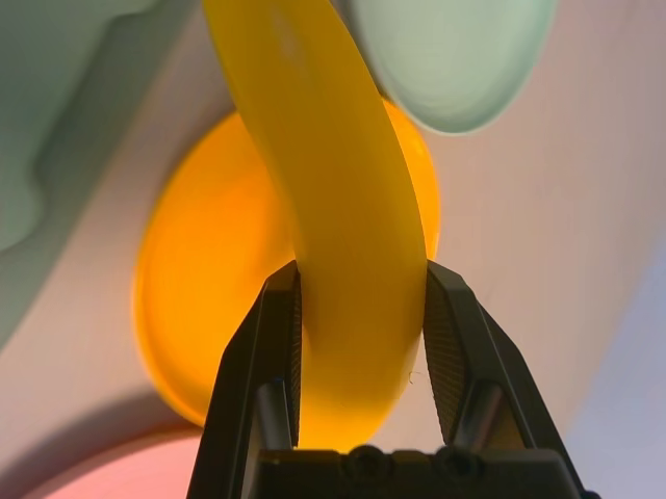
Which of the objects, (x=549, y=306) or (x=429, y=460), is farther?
(x=549, y=306)

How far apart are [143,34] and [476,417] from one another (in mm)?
170

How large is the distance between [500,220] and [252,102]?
31.5 centimetres

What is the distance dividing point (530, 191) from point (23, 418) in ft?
1.32

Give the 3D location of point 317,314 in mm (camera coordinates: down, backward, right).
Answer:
(18, -112, -3)

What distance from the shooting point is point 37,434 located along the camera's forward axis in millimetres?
181

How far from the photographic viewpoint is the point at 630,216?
1.881 ft

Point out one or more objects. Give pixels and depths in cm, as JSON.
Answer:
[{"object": "banana", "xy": [333, 208], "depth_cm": 10.2}]

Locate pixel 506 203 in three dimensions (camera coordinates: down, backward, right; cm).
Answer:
(-4.0, -36.0, 15.8)

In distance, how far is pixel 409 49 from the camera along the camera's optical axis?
23.4cm

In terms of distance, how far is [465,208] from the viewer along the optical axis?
325 millimetres

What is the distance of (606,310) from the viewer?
0.63 m

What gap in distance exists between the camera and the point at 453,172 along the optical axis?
0.980 feet

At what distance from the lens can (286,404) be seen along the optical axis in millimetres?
81

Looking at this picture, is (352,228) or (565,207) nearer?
(352,228)

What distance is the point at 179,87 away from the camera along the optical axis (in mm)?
171

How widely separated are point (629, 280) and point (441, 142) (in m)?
0.57

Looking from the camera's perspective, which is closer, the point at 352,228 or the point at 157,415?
the point at 352,228
